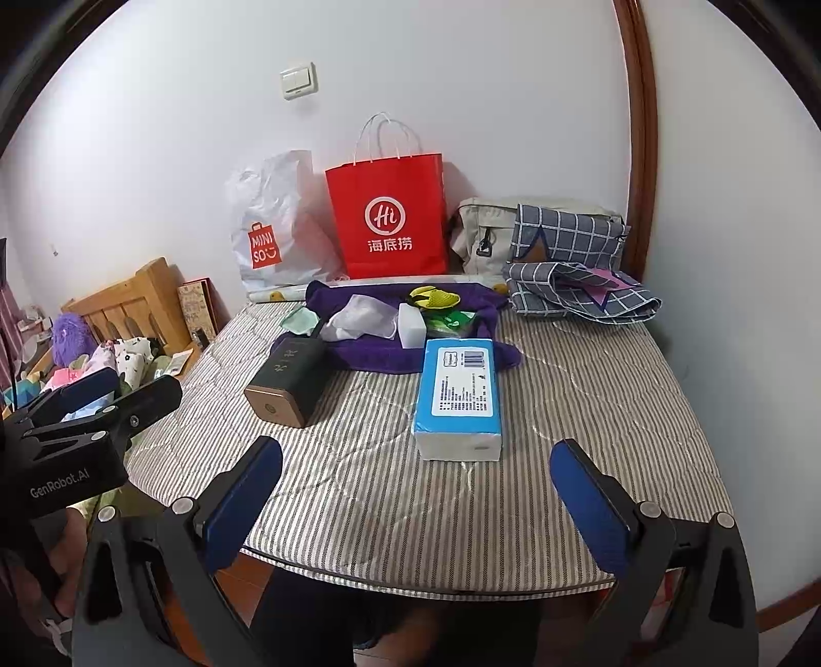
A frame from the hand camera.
> If a torch held at the camera lights two identical objects, which ends up lit more weakly, the white sponge block at (x=411, y=322) or the blue tissue pack?
the white sponge block
> A robot ignoring depth compares the image sizes of the white sponge block at (x=411, y=322) and the blue tissue pack. Would it overestimate or underestimate the true size of the white sponge block at (x=411, y=322) relative to the blue tissue pack?
underestimate
